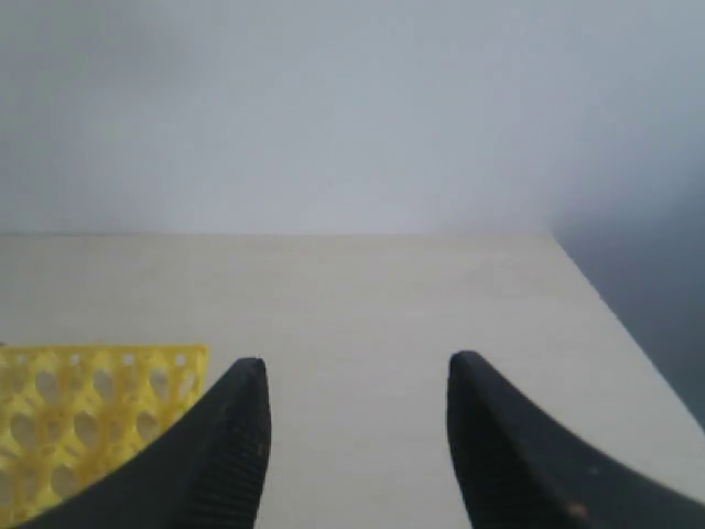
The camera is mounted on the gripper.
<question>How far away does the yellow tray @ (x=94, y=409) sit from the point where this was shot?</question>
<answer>Roughly 44.3 centimeters from the viewpoint.</answer>
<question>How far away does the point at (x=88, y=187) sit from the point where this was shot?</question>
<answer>Roughly 69.6 centimeters from the viewpoint.</answer>
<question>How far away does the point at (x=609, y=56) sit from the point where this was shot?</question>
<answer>Roughly 65.2 centimeters from the viewpoint.</answer>
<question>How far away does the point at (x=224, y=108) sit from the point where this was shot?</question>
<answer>Roughly 65.2 centimeters from the viewpoint.</answer>
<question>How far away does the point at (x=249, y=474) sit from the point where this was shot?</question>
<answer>Roughly 10.2 centimeters from the viewpoint.</answer>
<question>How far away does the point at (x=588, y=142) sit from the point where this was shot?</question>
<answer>Roughly 71.8 centimeters from the viewpoint.</answer>
